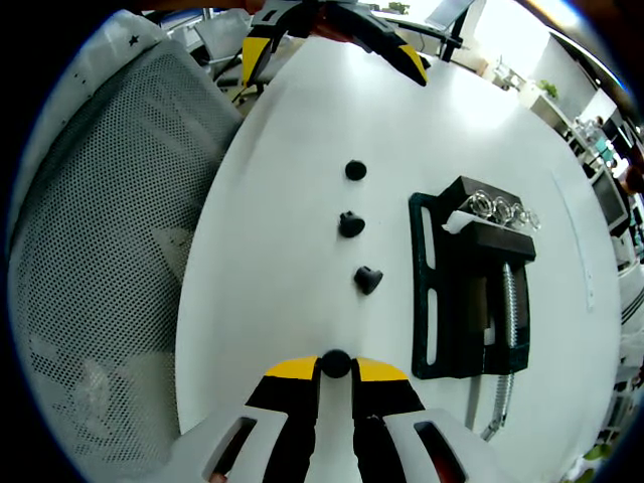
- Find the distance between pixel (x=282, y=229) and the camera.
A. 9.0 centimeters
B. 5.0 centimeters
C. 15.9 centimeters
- C
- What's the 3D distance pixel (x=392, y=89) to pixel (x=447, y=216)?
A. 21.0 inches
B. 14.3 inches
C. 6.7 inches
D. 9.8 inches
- D
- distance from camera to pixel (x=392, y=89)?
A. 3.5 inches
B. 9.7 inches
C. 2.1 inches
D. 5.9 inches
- B
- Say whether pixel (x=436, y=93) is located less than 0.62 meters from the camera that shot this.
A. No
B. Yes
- B
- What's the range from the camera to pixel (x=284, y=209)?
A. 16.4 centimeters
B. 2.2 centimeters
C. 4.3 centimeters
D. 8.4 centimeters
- A
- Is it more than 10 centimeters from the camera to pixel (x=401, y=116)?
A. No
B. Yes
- B
